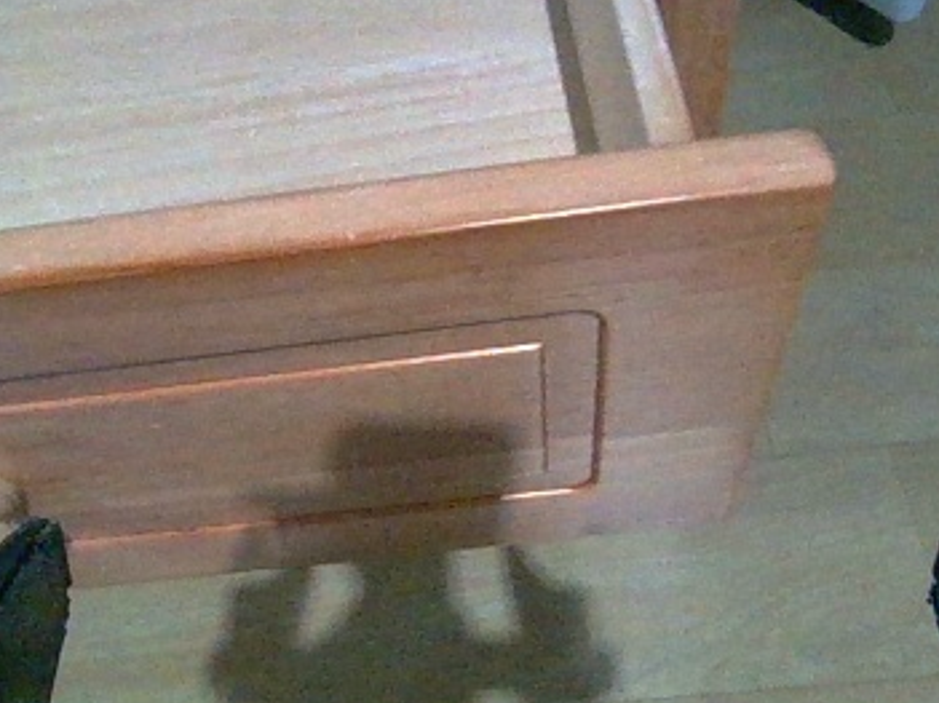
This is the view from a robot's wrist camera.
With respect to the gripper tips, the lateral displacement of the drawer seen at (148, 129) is 100 mm to the left.
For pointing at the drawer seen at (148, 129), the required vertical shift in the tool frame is down.
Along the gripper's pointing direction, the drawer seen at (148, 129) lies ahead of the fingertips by 284 mm.
